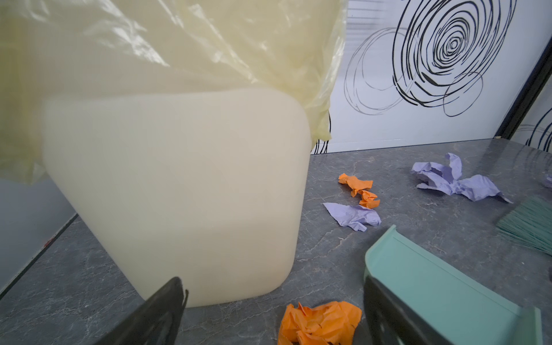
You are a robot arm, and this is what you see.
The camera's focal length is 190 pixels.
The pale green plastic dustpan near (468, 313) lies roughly 0.248 metres from the fingertips.
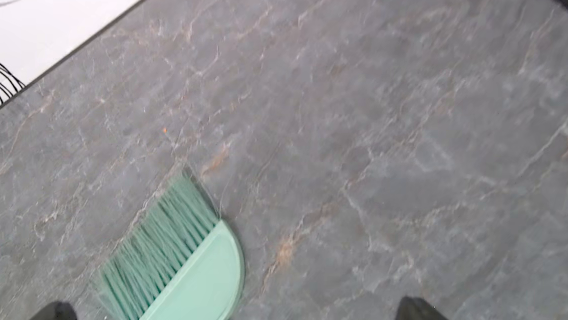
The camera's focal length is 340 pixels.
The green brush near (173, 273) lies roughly 0.213 metres from the fingertips.
